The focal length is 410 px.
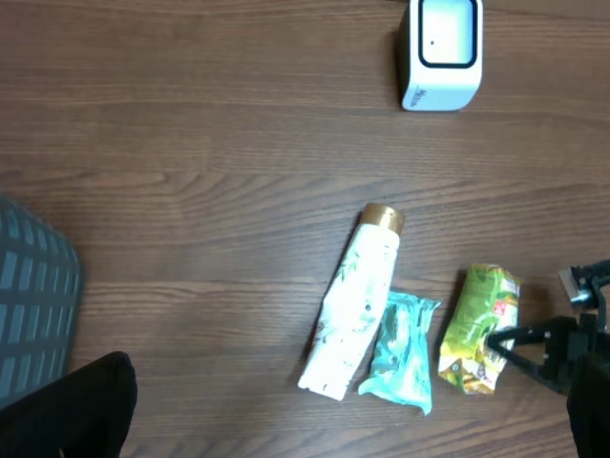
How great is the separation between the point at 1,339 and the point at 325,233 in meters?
0.301

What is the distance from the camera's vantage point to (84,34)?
20.22 inches

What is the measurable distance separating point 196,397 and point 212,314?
0.279 ft

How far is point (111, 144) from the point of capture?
1.602ft

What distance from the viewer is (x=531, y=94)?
21.08 inches

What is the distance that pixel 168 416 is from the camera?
43.3 cm

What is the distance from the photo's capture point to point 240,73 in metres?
0.516

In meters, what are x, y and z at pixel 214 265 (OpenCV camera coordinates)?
(-0.099, 0.040, 0.467)

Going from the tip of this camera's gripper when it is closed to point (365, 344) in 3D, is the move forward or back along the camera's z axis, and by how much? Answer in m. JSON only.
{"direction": "forward", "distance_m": 0.326}

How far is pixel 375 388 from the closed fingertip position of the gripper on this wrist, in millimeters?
356

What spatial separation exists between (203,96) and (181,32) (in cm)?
9.0

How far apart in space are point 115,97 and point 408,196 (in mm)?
364

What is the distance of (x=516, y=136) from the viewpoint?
0.521 metres

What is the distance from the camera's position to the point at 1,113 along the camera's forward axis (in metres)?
0.488

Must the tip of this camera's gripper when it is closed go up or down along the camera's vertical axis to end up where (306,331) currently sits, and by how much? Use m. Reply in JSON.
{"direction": "down", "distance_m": 0.079}

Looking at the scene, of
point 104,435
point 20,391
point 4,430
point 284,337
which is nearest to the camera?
point 4,430

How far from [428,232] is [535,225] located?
0.144 metres

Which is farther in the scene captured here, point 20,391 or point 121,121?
point 121,121

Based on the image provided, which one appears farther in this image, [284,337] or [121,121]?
[121,121]

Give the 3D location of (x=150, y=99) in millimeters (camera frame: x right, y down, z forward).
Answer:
(-179, -151, 502)

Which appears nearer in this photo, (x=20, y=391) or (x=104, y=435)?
(x=104, y=435)

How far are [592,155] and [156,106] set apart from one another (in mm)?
565

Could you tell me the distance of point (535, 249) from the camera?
0.491 metres

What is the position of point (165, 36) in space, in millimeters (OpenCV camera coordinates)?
(-168, -235, 520)

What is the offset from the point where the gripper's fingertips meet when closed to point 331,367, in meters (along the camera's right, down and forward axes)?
(0.018, 0.104, 0.315)

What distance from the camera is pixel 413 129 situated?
0.514 m

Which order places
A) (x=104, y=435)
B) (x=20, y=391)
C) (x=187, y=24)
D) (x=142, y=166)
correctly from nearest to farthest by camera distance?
(x=104, y=435) → (x=20, y=391) → (x=142, y=166) → (x=187, y=24)
